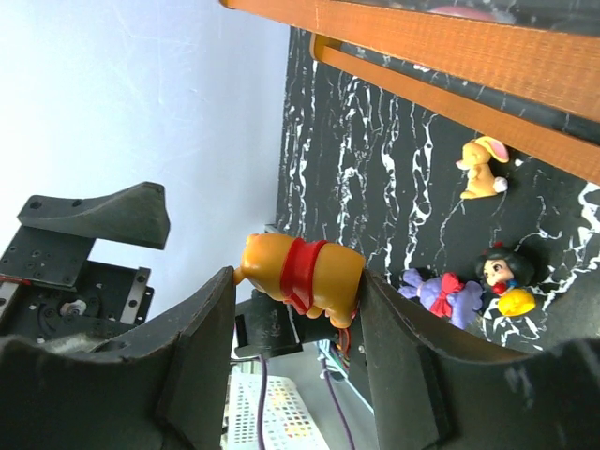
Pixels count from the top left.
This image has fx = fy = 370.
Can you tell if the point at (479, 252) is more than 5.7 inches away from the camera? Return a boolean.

True

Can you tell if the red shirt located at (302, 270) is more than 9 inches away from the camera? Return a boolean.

False

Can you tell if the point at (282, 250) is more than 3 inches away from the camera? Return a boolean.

True

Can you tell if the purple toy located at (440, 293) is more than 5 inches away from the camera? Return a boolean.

True

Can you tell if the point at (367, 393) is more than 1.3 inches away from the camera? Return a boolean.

True

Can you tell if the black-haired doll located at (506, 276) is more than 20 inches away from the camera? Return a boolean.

False

